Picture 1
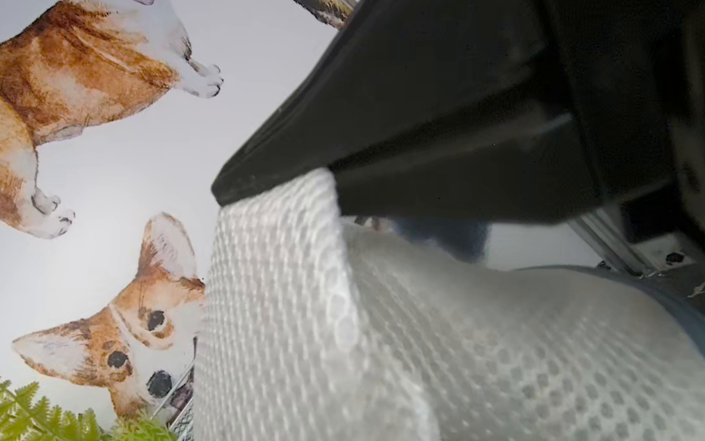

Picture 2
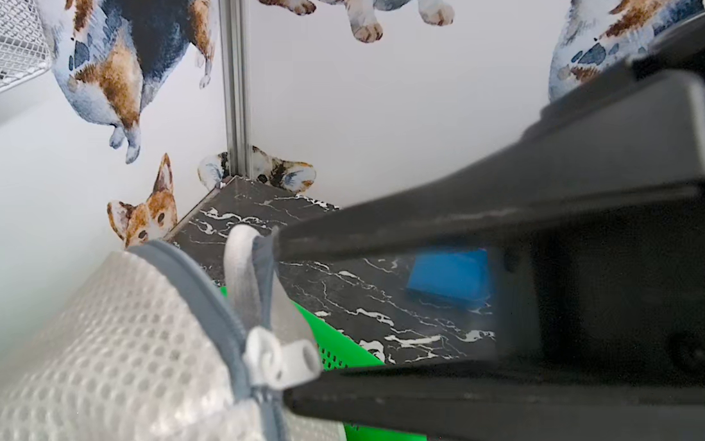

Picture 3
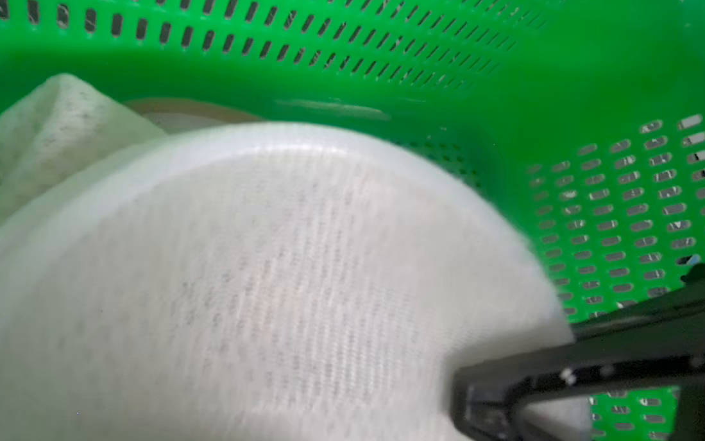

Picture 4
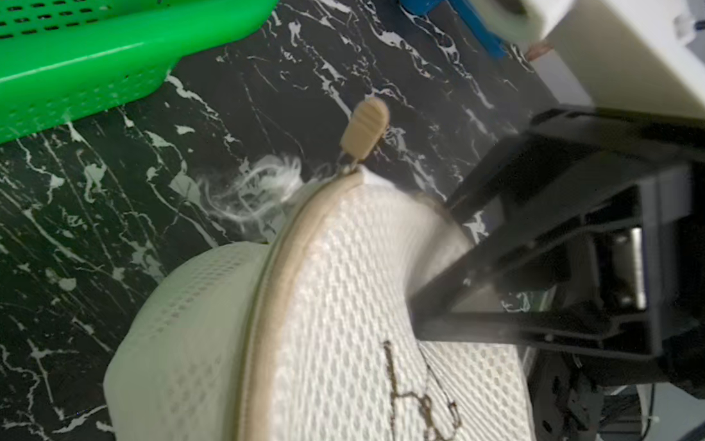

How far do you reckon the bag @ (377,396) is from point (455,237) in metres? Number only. 0.104
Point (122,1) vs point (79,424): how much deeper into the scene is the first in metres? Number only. 0.081
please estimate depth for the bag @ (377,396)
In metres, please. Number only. 0.121
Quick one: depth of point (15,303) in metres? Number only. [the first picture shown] 0.360
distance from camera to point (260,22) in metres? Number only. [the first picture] 0.627
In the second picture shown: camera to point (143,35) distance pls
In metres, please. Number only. 0.558
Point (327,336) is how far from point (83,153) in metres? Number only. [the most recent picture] 0.179
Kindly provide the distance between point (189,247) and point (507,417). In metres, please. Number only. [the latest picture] 0.171
